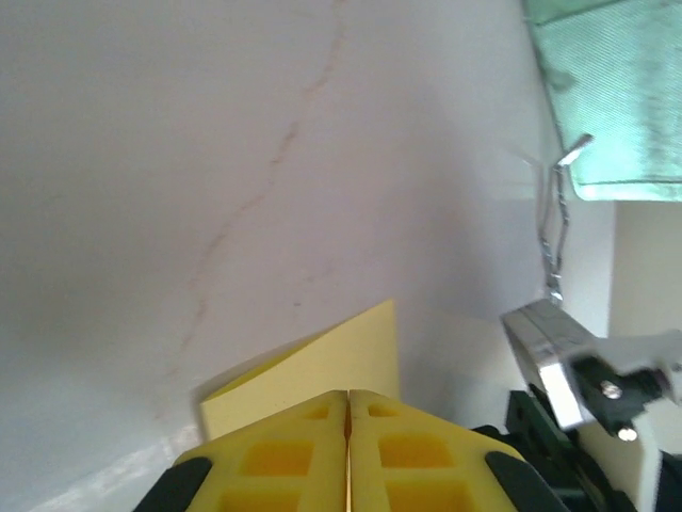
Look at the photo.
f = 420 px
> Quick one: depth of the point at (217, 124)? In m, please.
0.12 m
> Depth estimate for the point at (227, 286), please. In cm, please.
13 cm
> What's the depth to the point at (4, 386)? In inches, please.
4 in
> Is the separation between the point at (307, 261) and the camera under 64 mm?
no
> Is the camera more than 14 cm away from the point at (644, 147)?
yes
